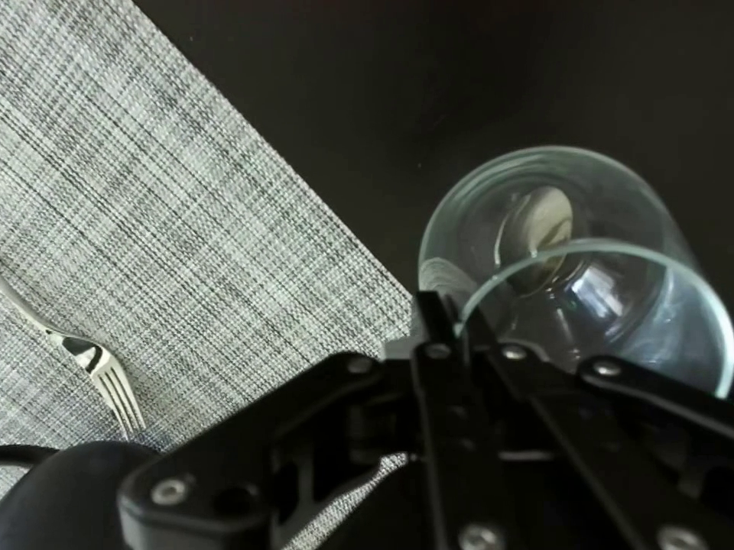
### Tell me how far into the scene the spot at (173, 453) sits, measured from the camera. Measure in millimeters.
93 millimeters.

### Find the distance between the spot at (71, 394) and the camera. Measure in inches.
12.5 inches.

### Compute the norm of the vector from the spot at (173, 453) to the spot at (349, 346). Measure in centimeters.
19.0 centimeters.

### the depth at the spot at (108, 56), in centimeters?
23.4 centimeters.

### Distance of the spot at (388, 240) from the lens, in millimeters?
255 millimeters.

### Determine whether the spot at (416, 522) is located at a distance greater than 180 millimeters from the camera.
No.

